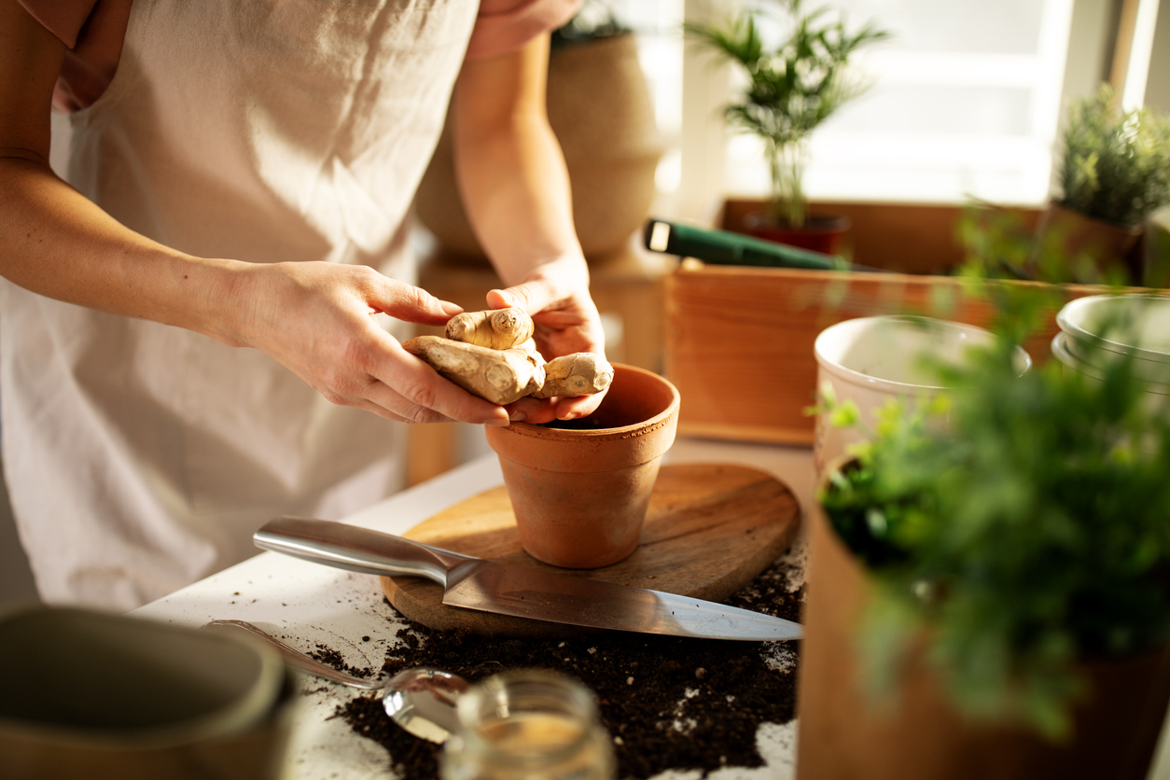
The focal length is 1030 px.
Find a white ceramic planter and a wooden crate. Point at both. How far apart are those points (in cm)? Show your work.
White ceramic planter: pixel (885, 369), depth ≈ 69.0 cm
Wooden crate: pixel (778, 338), depth ≈ 78.7 cm
Gap across the image ≈ 6.0 cm
Depth gap = 78.7 - 69.0 = 9.7 cm
Total distance = √(gap across the image² + depth gap²) = √(6.0² + 9.7²) = 11.4 cm
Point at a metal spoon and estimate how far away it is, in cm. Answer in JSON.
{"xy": [400, 695], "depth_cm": 50.6}
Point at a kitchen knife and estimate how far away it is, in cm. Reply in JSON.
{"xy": [520, 587], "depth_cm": 57.8}
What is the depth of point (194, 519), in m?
0.851
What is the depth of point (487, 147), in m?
0.850
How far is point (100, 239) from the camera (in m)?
0.615
